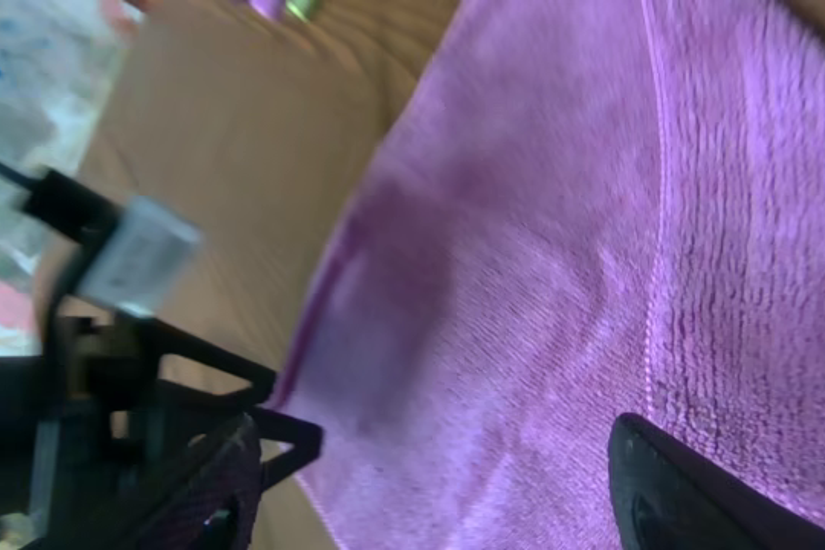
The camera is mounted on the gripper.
[request] Which way should I jog the tool to line it up with the cloth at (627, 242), left or right? Answer in a sentence.
[reply] Horizontally, the cloth is offset from the gripper to the right.
[request] camera to the cloth distance pls
Round it. Answer in a sentence.
[reply] The estimated depth of the cloth from the camera is 0.18 m.
